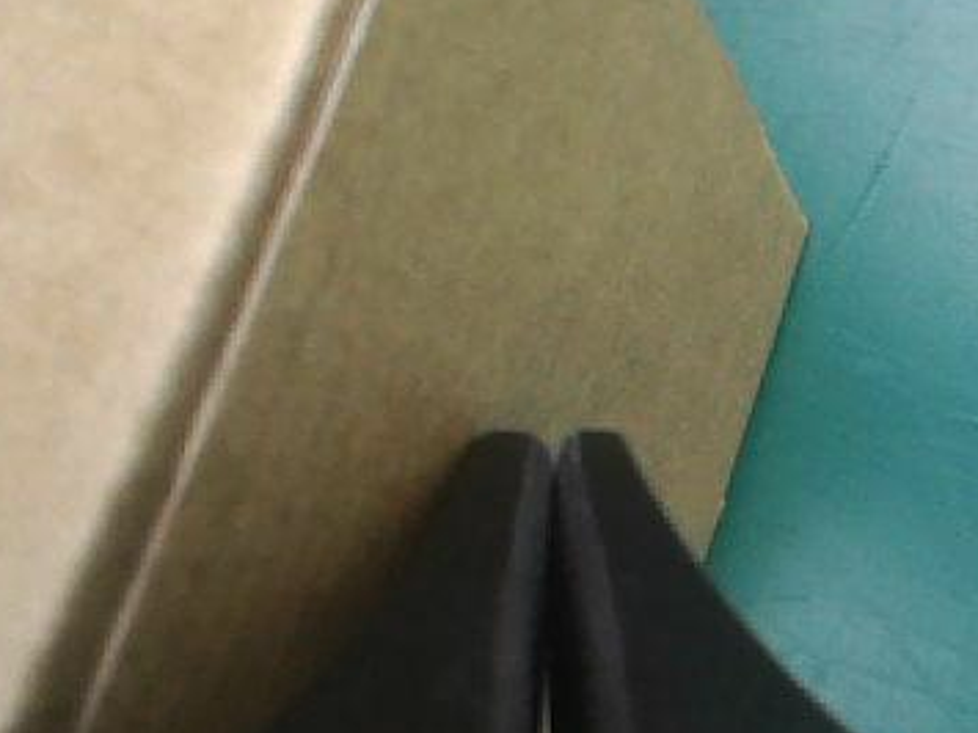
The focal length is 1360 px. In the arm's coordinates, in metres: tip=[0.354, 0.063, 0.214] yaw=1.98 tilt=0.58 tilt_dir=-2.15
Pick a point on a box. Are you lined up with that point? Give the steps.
Box: at (202, 111)
Where the gripper would land: (791, 433)
Error right in the image ≈ -0.008 m
Error up in the image ≈ 0.031 m
Image right, in the arm's axes = (cos(yaw), sin(yaw)) = (cos(1.98), sin(1.98)) = (-0.398, 0.917)
Image up, in the arm's axes = (-sin(yaw), cos(yaw)) = (-0.917, -0.398)
Move = error right * image right + error up * image up = -0.008 * (-0.398, 0.917) + 0.031 * (-0.917, -0.398) = (-0.025, -0.020) m
New position = tip + move = (0.354, 0.063) + (-0.025, -0.020) = (0.329, 0.043) m
Distance to move = sqrt((-0.025)^2 + (-0.020)^2) = 0.032 m
Lined up (within 0.02 m)? 0.032 >= 0.02, so no
